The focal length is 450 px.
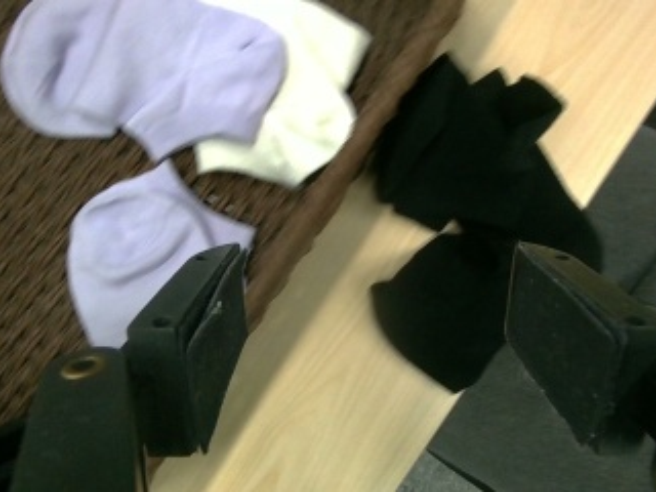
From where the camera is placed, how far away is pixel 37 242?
0.835 ft

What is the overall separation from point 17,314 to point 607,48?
393mm

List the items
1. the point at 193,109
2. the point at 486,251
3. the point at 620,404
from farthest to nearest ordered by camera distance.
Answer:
1. the point at 486,251
2. the point at 193,109
3. the point at 620,404

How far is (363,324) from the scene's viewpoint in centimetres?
27.4

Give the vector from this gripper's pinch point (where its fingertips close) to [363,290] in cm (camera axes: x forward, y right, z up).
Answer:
(16.0, 1.1, -1.9)

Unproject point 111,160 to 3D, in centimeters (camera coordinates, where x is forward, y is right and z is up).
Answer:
(25.6, -12.4, 4.9)

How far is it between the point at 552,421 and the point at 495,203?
0.720 feet

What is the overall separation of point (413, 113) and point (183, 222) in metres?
0.143

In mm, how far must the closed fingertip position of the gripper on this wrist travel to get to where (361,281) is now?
161

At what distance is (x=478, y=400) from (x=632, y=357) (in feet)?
1.109

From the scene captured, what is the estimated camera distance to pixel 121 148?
25.6 cm

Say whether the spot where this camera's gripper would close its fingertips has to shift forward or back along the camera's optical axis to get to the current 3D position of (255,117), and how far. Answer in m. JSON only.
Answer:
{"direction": "forward", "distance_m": 0.128}

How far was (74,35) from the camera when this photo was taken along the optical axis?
246mm

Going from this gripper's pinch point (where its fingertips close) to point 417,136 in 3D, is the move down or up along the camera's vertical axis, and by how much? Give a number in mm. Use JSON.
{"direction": "up", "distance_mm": 71}

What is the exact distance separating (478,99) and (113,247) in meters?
0.225

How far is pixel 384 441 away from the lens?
27.8 cm

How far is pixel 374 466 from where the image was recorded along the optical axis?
0.912ft

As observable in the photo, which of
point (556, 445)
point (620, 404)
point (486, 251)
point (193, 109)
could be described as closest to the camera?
point (620, 404)

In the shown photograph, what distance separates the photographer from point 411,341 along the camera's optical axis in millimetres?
266

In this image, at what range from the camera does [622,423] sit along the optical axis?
0.069 metres

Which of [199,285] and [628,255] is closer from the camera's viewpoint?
[199,285]

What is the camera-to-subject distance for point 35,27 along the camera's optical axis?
244 millimetres

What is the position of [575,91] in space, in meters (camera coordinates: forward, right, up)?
(0.278, 0.157, 0.098)

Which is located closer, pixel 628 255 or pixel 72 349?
pixel 72 349

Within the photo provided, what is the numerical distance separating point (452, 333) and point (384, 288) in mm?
48

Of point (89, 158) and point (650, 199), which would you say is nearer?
point (89, 158)

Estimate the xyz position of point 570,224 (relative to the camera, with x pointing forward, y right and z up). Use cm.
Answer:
(27.9, 15.4, 1.4)
